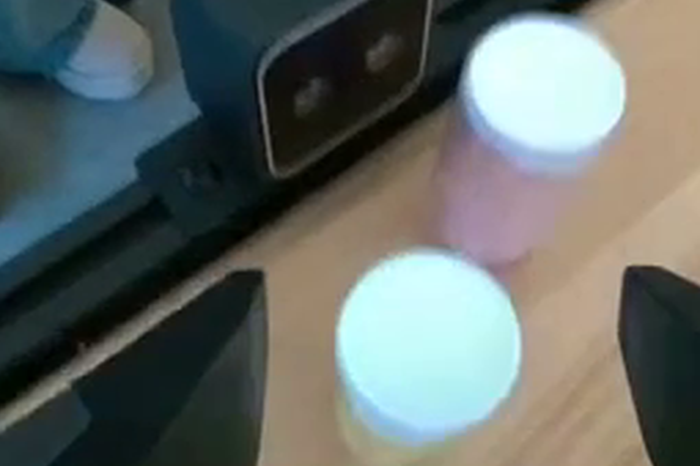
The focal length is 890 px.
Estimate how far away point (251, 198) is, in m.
0.195
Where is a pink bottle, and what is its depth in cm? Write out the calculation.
Position in the image: (539, 89)
Edge pixels: (457, 107), (582, 169)
Span in the image = √((582 − 457)² + (169 − 107)²) = 140 px
True span ≈ 2.3 cm
Distance from the camera = focal length × true span ÷ span in the image = 890 × 2.3 ÷ 140 = 14.6 cm
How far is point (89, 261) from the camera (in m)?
0.193
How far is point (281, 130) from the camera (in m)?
0.173
